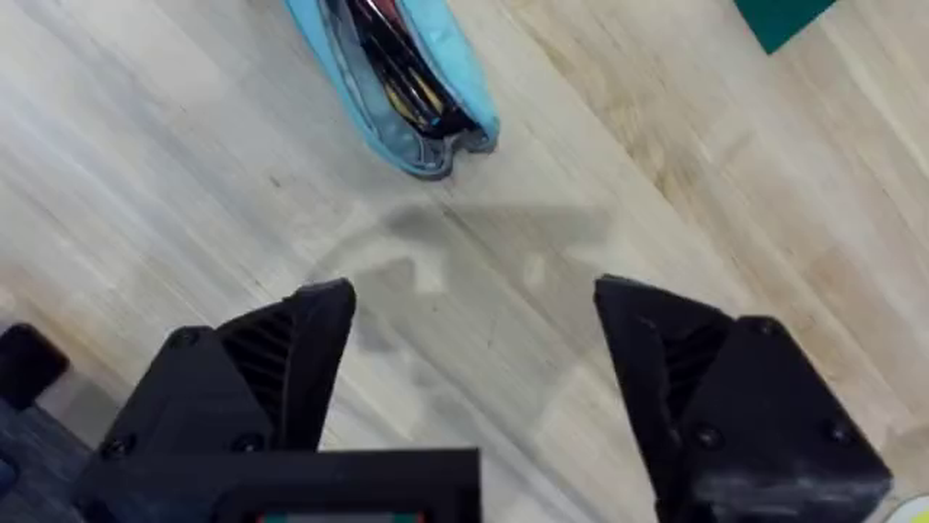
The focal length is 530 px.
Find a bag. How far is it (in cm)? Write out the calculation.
Location: (392, 48)
Edge pixels: (343, 101), (461, 34)
Apparent size = √((461 − 343)² + (101 − 34)²) = 136 px
Real size ≈ 8.1 cm
Depth = focal length × real size / apparent size = 530 × 8.1 / 136 = 31.6 cm
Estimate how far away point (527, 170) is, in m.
0.41
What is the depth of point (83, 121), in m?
0.37
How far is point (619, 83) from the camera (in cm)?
40.7
